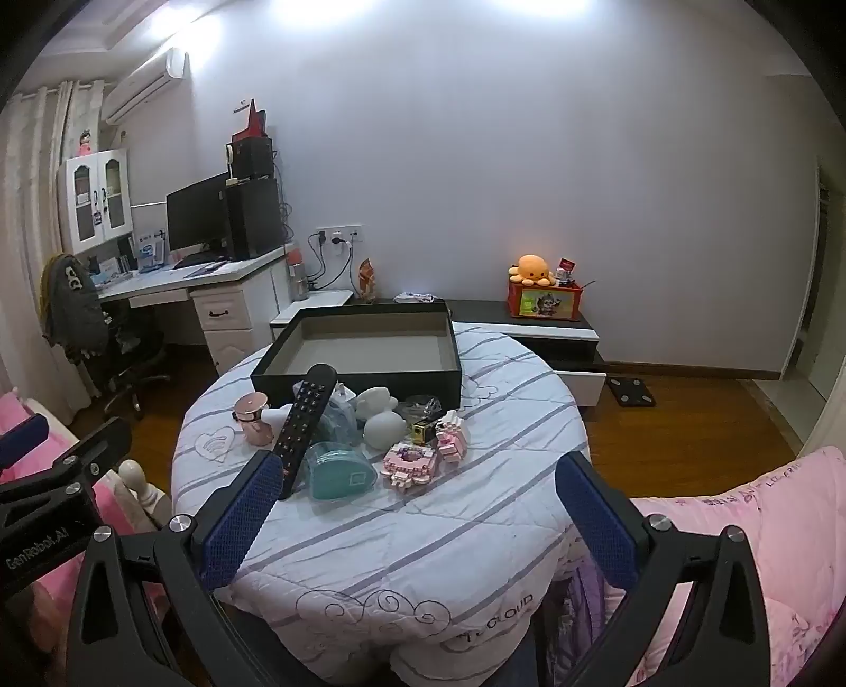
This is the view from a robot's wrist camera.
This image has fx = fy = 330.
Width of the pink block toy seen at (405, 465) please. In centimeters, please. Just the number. 5.2
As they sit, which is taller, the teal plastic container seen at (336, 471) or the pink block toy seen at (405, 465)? teal plastic container
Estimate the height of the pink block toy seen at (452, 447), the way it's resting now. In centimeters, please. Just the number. 3.1
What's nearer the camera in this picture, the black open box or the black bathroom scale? black open box
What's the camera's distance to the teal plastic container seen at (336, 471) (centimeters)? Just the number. 29.0
